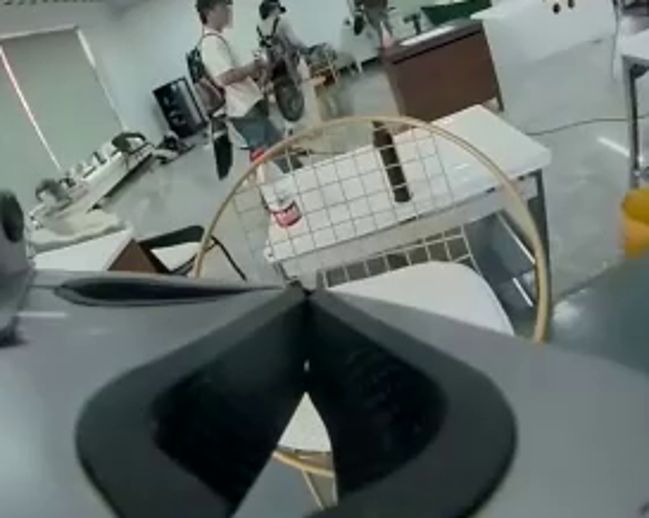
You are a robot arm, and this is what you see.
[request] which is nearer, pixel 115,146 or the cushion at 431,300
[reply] The cushion at 431,300.
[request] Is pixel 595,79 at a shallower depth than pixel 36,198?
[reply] Yes.
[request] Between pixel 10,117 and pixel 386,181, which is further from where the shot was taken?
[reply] Pixel 10,117.
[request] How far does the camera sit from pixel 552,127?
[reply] 210cm.
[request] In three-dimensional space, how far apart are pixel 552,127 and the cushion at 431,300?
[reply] 224cm.
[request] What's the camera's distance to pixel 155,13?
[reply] 435cm.
